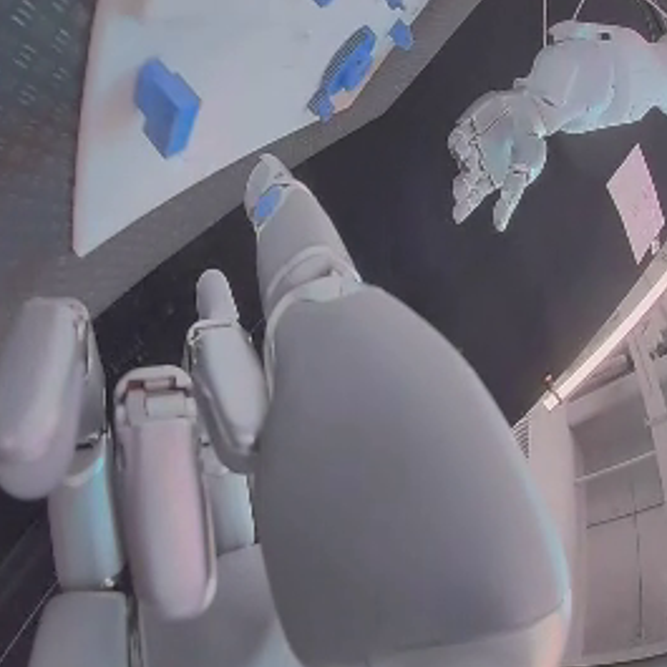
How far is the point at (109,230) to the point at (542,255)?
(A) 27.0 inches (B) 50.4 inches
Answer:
(B)
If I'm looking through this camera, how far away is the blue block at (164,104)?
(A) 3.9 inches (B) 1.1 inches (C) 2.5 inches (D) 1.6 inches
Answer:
(A)
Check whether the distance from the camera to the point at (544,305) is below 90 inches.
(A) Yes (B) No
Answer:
(A)
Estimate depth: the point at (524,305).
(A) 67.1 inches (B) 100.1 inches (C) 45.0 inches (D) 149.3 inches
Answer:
(C)
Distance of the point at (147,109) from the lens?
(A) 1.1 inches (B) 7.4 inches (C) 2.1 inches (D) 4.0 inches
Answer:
(D)
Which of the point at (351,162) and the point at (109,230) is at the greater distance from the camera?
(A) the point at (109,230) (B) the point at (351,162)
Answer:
(B)
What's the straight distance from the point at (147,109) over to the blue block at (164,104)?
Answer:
0.3 inches.
